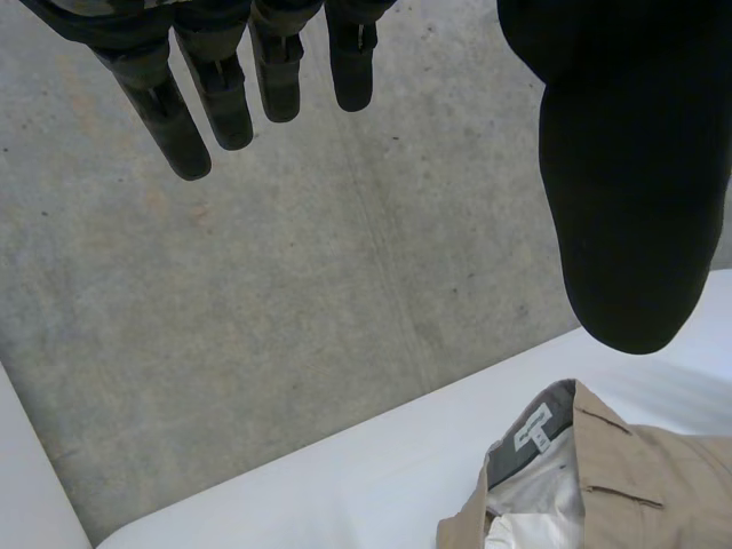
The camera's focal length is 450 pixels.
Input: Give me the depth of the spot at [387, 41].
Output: 0.706 m
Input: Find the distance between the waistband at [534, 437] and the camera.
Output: 0.442 m
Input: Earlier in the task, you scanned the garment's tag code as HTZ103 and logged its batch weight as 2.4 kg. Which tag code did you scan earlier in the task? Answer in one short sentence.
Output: I scanned the tag code HTZ103.
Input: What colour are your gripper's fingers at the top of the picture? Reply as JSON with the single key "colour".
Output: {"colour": "black"}
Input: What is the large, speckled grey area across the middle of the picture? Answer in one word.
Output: Floor
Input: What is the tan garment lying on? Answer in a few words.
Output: On a white surface
